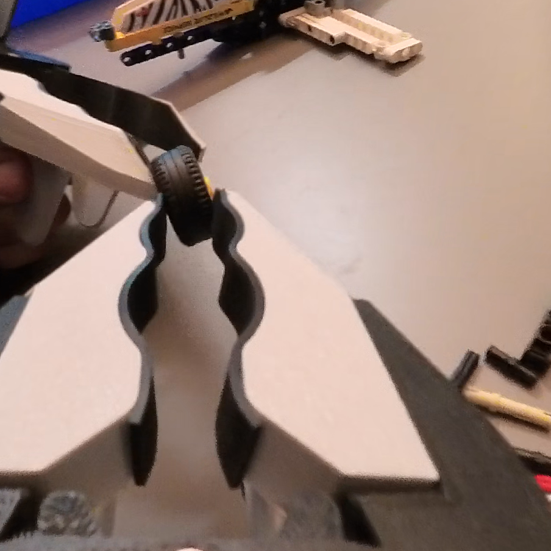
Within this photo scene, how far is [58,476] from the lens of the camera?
62 mm

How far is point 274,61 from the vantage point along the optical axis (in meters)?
0.330

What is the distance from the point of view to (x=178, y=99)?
324 millimetres

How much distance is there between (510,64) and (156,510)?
28.1 centimetres

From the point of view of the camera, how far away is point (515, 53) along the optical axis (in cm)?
28.8

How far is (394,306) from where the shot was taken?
0.206m

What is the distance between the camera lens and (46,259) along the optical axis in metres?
0.254

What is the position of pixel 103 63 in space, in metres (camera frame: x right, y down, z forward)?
(-0.143, -0.176, 0.376)

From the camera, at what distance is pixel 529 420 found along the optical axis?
173mm

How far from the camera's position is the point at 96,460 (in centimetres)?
6.6

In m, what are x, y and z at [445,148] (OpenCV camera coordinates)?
(0.079, -0.063, 0.254)

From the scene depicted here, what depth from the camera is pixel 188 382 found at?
19.9cm

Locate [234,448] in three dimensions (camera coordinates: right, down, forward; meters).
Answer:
(-0.007, 0.027, 0.079)
